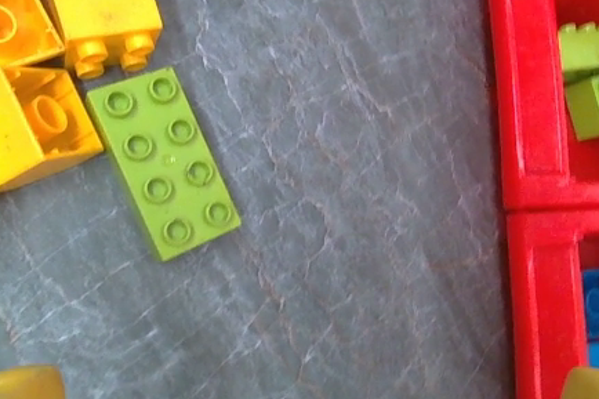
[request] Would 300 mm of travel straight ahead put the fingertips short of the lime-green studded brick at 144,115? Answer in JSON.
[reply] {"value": false}
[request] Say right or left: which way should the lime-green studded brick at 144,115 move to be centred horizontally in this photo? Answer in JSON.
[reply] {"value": "right"}
